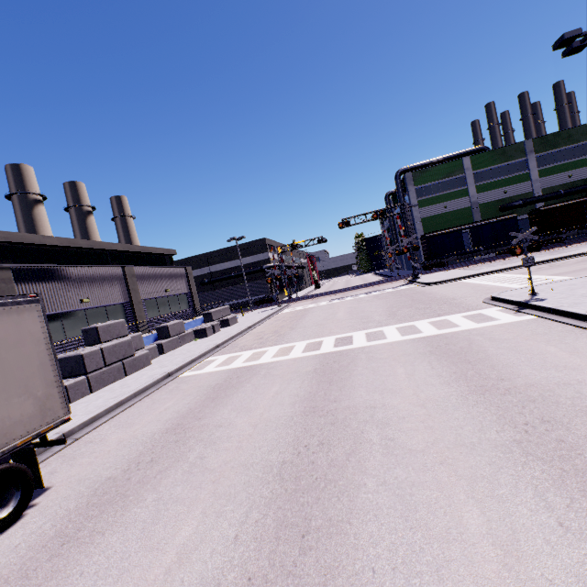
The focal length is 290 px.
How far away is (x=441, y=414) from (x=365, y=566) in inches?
132

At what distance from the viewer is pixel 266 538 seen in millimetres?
3742

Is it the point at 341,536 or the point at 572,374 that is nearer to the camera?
the point at 341,536

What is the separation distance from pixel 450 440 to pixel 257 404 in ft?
16.3

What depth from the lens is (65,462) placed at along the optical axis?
23.5 ft

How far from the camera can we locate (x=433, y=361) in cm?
842

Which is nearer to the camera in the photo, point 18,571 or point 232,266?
point 18,571

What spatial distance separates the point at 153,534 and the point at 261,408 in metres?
3.78

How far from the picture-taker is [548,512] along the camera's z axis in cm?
328

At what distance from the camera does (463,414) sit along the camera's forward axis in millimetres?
5520

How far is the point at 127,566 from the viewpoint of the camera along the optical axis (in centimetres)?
379

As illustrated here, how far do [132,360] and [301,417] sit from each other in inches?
469

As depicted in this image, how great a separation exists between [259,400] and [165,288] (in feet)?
64.6

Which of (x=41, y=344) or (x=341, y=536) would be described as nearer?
(x=341, y=536)

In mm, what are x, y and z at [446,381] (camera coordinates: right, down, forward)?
(3663, 2101, 7039)

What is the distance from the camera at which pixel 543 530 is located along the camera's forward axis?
3094mm

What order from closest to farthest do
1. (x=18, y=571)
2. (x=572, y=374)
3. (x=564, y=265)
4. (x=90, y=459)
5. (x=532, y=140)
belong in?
(x=18, y=571) < (x=572, y=374) < (x=90, y=459) < (x=564, y=265) < (x=532, y=140)

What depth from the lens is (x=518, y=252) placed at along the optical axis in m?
12.5

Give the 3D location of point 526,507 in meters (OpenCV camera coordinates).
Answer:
(2.69, 2.47, 3.39)

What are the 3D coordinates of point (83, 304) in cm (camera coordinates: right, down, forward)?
(-1234, 67, 1720)

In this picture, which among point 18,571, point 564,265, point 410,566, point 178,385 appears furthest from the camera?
point 564,265

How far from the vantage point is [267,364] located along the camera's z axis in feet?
39.6

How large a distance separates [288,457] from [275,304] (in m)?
35.3
